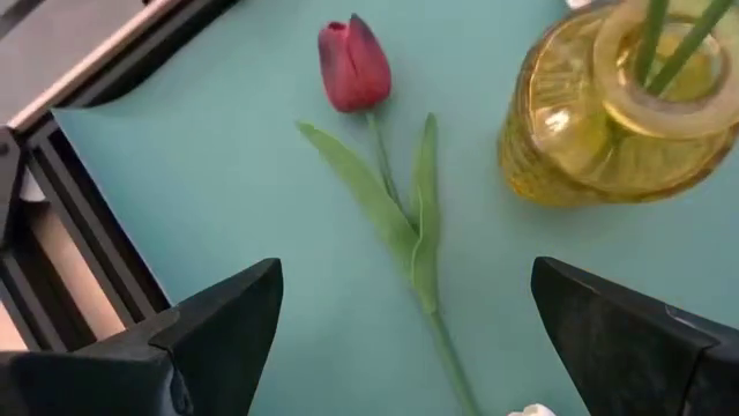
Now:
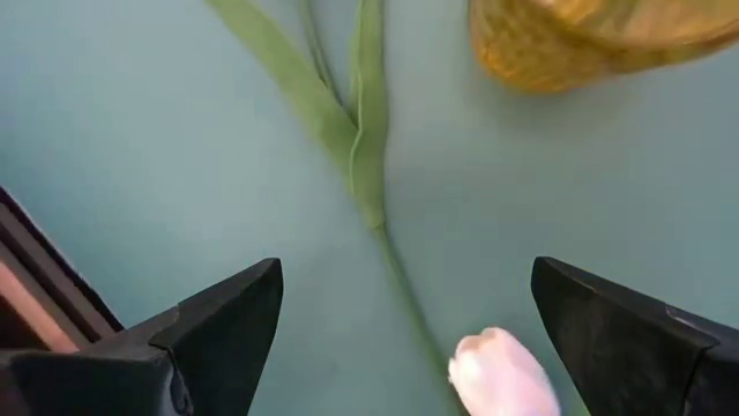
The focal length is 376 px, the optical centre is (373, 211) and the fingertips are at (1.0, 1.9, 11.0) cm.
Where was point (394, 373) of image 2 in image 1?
out of view
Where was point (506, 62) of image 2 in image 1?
[529, 188]
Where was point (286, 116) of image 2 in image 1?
[364, 226]
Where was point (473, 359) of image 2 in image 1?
out of view
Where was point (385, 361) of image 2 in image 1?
out of view
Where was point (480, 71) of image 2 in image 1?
[512, 193]
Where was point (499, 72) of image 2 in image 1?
[524, 193]
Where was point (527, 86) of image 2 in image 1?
[545, 204]
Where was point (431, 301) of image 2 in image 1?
[477, 377]
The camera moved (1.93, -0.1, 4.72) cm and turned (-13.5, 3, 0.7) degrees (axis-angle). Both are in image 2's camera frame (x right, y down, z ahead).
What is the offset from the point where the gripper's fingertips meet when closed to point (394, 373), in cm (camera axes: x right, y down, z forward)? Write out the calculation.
Same point in image 1: out of view, so can't triangulate
Estimated depth ≈ 16.2 cm
Right of the camera = (x − centre x) × depth / focal length = (394 − 373) × 16.2 / 376 = 0.9 cm
Down from the camera = (y − centre y) × depth / focal length = (373 − 211) × 16.2 / 376 = 7.0 cm
Offset = (right, down, depth) − fingertips = (0.9, 7.0, 16.2) − (1.0, 1.9, 11.0) = (-0.1, 5.1, 5.2) cm
Would closing now pinch that exact spot? no
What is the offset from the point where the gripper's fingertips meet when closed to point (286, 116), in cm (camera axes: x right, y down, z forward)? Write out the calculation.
Same point in image 1: (364, 226)
Lens distortion: small
With the camera's turn undone = (364, 226) rotated by (13.5, -3, -0.7) degrees = (343, 137)
Shift in x = 343 − 286 = 57 px
Pixels from centre = 343 − 373 = -30 px
Depth = (focal length × move right − pixels from centre × move ahead) / shift = (376 × 1.93 − (-30) × 4.72) / 57 = (725.68 − (-141.6)) / 57 = 867.28 / 57 = 15.2 cm
Right of the camera = (x − centre x) × depth / focal length = (286 − 373) × 15.2 / 376 = -3.5 cm
Down from the camera = (y − centre y) × depth / focal length = (116 − 211) × 15.2 / 376 = -3.8 cm
Offset = (right, down, depth) − fingertips = (-3.5, -3.8, 15.2) − (1.0, 1.9, 11.0) = (-4.5, -5.7, 4.2) cm
Would closing now pinch that exact spot? no
